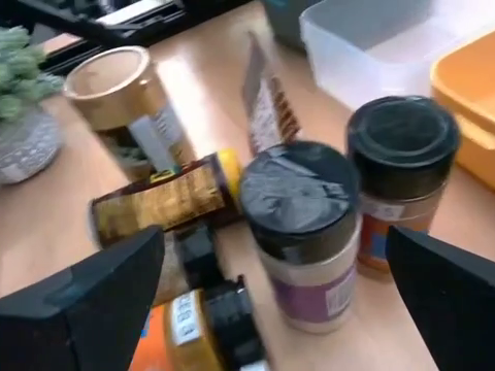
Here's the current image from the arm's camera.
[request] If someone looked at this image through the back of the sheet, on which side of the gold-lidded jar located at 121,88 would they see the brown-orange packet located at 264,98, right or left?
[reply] Left.
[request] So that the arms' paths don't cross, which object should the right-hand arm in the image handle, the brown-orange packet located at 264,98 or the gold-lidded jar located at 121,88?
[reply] The brown-orange packet.
